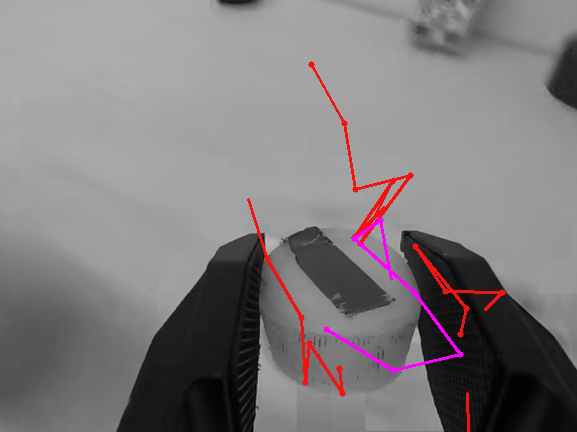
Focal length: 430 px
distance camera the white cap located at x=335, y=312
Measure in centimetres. 7.8 centimetres.
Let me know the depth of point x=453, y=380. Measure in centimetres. 7.0 centimetres.
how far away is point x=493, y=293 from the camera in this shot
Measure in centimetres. 6.9 centimetres.
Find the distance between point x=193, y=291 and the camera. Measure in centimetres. 7.2 centimetres.
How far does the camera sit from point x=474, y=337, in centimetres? 6.4 centimetres.
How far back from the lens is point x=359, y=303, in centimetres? 7.9 centimetres.
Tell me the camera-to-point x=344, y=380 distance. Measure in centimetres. 8.1 centimetres.
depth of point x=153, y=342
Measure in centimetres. 6.5 centimetres.
